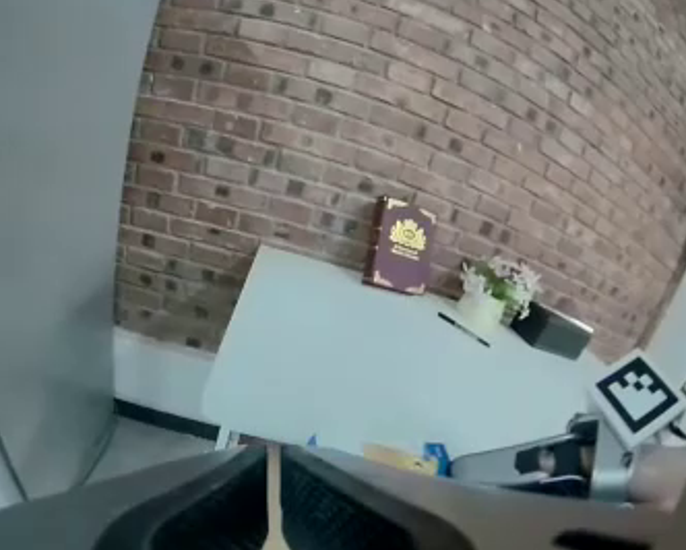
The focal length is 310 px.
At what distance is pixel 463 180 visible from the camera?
0.847 meters

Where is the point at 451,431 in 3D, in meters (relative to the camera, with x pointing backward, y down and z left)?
(-0.383, 0.199, -0.147)

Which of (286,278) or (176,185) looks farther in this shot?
(176,185)

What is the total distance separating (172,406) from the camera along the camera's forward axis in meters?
0.933

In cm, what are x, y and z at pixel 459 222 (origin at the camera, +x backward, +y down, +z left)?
(-88.9, -14.8, -33.3)

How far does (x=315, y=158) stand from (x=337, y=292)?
34.5 cm

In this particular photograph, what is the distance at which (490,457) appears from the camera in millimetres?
227

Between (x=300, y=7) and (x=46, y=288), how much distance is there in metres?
0.836

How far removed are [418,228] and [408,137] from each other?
0.766ft

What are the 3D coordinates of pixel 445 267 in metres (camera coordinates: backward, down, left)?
(-0.931, -0.022, -0.302)

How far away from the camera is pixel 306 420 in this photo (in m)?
0.306

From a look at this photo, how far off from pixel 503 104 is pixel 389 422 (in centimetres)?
86.1

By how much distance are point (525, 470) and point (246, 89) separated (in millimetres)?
837

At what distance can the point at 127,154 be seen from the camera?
596mm

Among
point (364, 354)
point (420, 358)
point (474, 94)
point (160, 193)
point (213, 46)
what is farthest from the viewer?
point (474, 94)

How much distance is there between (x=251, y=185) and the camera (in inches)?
29.66

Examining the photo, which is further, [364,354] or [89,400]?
[89,400]

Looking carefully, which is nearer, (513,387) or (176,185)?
(513,387)

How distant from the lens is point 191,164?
0.704 metres

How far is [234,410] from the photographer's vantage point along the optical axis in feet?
0.912

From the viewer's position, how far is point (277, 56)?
65.5 centimetres

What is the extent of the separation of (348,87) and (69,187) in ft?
2.151

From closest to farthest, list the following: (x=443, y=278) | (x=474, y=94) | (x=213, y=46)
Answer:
(x=213, y=46) → (x=474, y=94) → (x=443, y=278)
